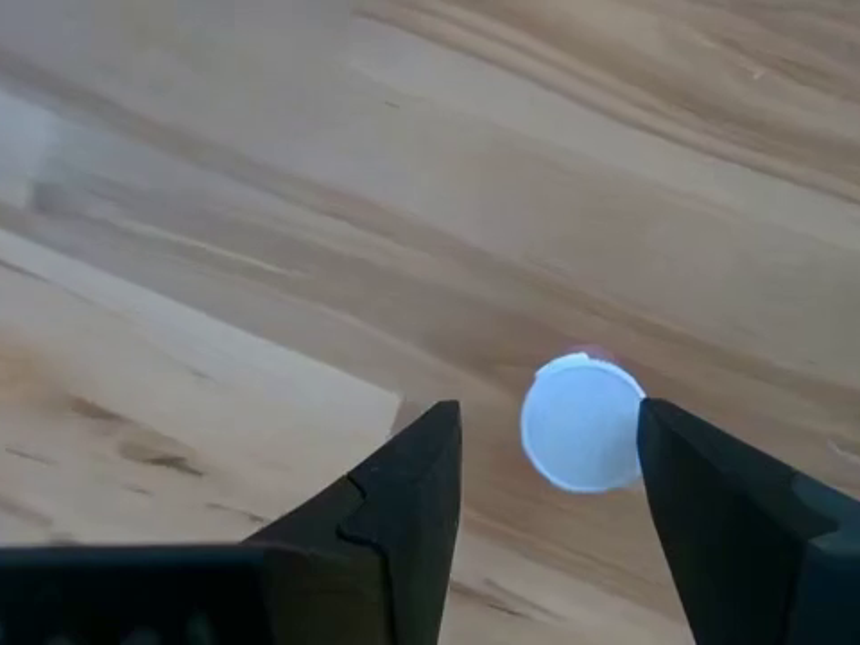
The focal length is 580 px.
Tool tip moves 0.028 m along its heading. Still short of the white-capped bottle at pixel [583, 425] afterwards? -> No
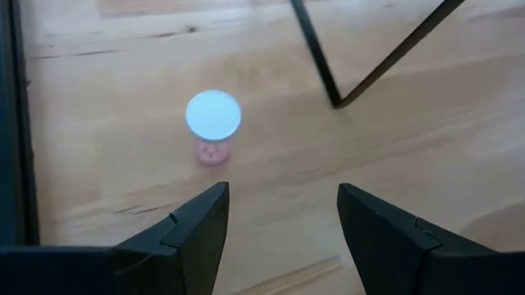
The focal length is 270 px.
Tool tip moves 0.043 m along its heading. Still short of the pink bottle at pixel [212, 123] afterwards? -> No
